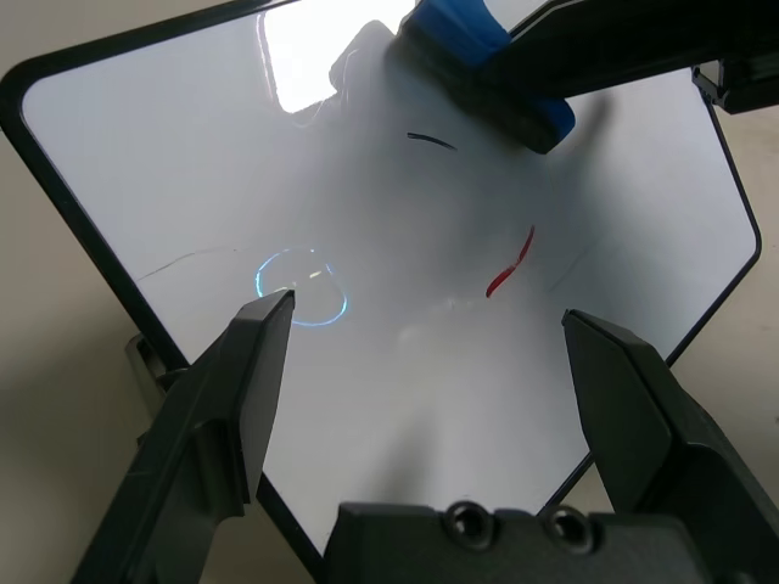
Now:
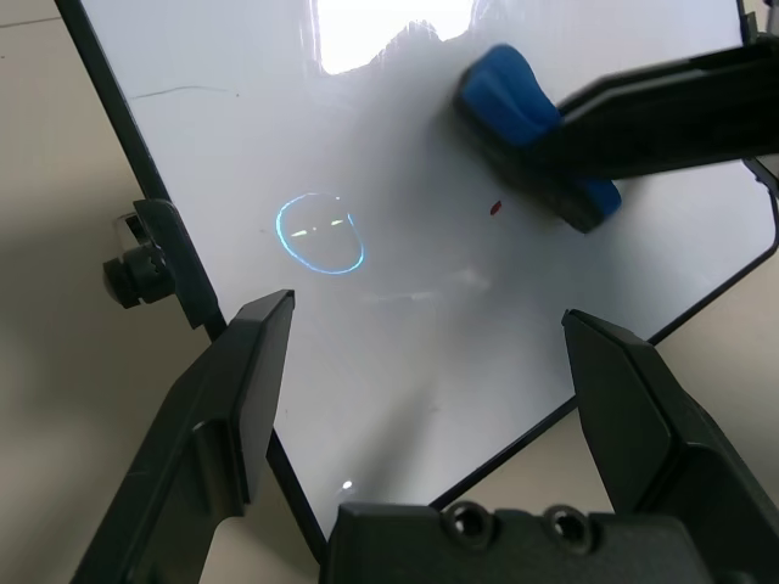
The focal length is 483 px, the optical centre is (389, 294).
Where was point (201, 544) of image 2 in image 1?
on the gripper
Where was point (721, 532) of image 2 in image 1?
on the gripper
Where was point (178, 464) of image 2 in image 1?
on the gripper
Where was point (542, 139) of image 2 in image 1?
moved
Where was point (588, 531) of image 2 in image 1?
on the gripper
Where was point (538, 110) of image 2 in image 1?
moved
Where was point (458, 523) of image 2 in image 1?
on the gripper
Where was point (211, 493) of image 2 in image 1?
on the gripper
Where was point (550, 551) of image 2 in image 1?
on the gripper
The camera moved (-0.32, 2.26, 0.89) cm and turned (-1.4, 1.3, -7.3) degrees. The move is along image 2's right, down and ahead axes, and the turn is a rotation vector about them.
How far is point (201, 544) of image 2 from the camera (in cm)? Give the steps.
Match in image 1: it moves with the camera, so can't triangulate
Depth: about 7.9 cm
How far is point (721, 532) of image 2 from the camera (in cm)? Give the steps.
Match in image 1: it moves with the camera, so can't triangulate
Depth: about 7.2 cm
